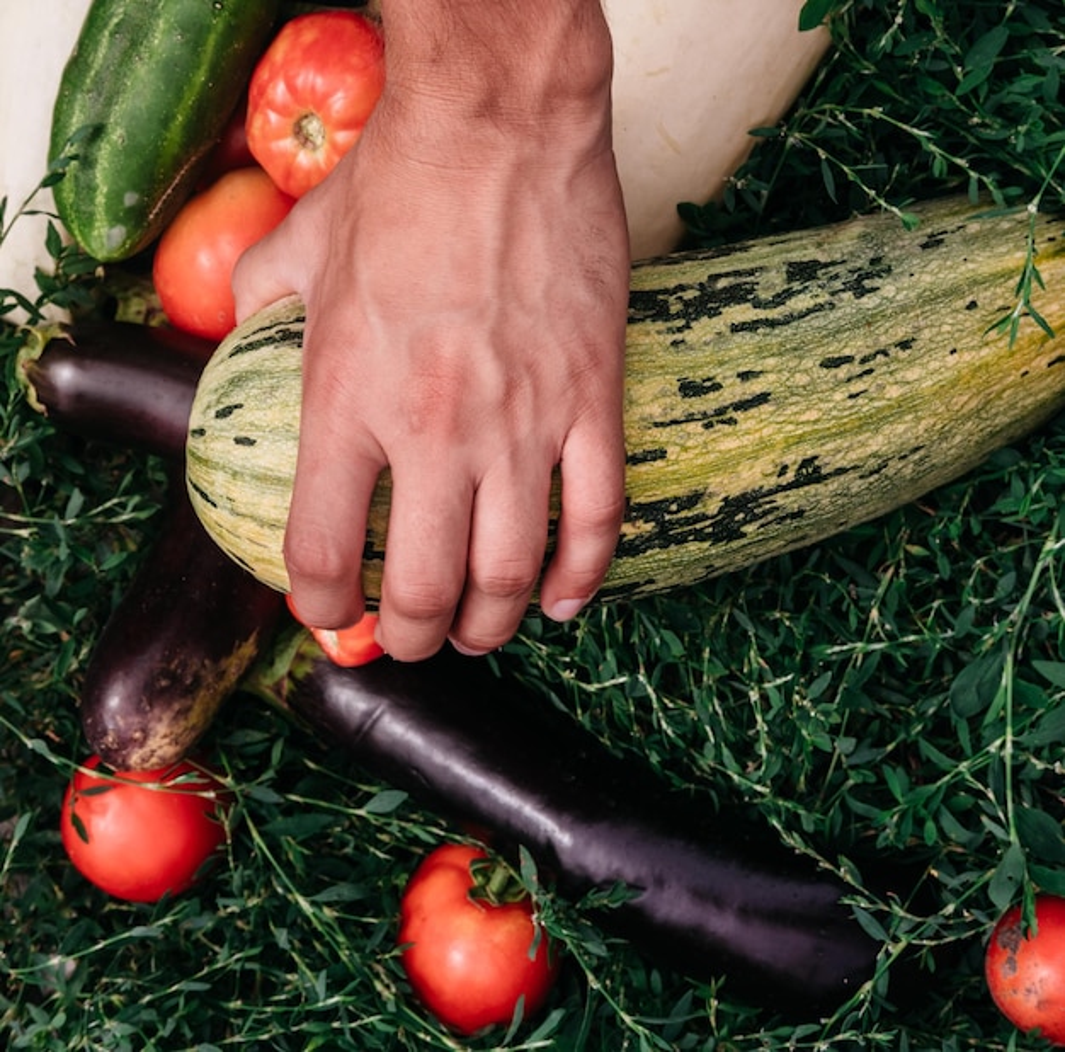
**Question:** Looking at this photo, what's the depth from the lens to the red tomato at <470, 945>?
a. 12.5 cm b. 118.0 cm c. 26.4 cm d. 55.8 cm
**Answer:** d

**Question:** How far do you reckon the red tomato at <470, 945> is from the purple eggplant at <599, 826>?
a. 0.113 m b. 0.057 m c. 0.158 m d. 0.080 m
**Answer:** b

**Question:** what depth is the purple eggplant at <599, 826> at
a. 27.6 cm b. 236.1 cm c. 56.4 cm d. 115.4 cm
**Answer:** c

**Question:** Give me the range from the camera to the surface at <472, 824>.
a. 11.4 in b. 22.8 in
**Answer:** b

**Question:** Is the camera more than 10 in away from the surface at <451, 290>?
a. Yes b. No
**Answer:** a

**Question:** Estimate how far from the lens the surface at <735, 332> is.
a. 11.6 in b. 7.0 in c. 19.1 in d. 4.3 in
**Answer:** c

